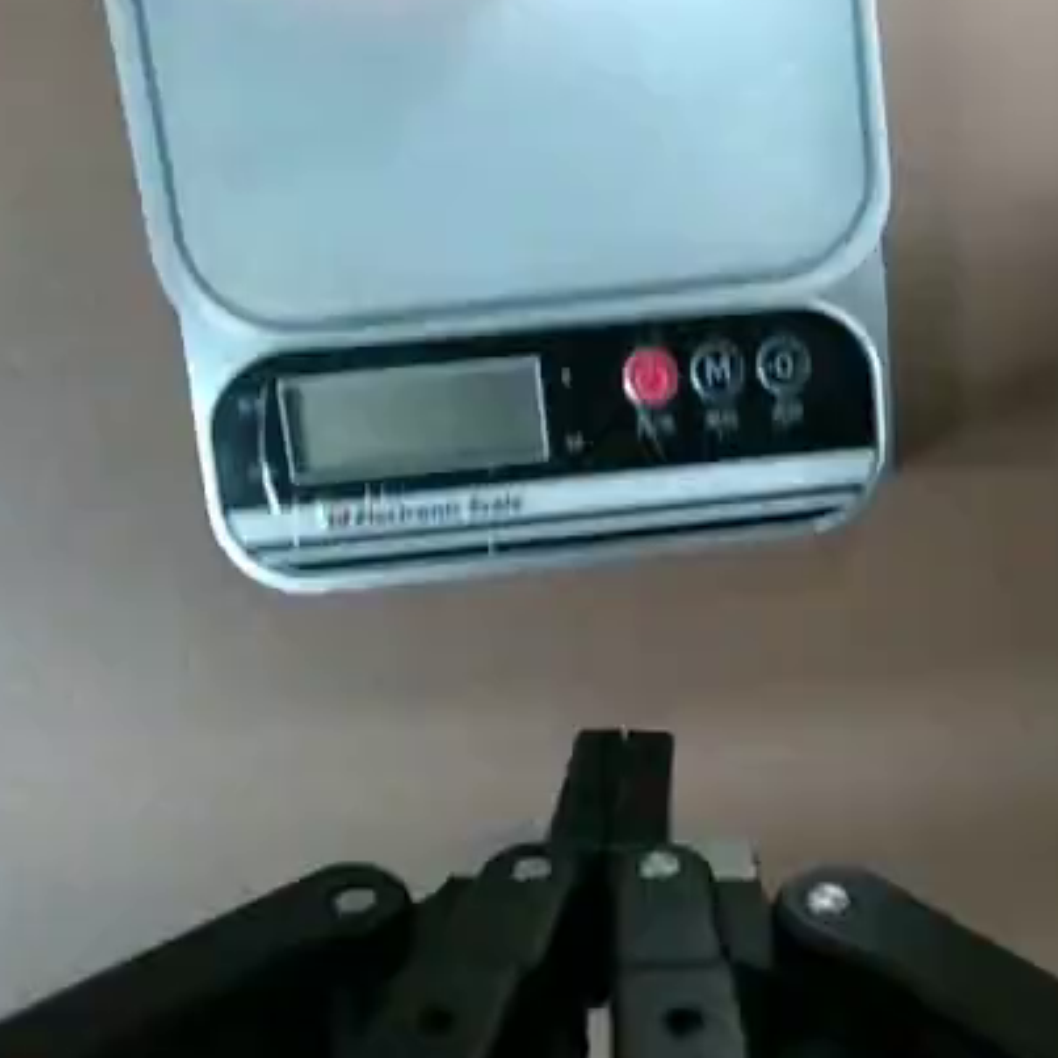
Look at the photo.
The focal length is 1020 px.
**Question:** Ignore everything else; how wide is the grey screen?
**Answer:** approximately 2.4 cm

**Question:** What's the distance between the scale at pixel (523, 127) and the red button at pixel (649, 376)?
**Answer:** approximately 5.7 cm

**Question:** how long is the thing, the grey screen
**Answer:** approximately 5.4 cm

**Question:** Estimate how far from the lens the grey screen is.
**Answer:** approximately 21.7 cm

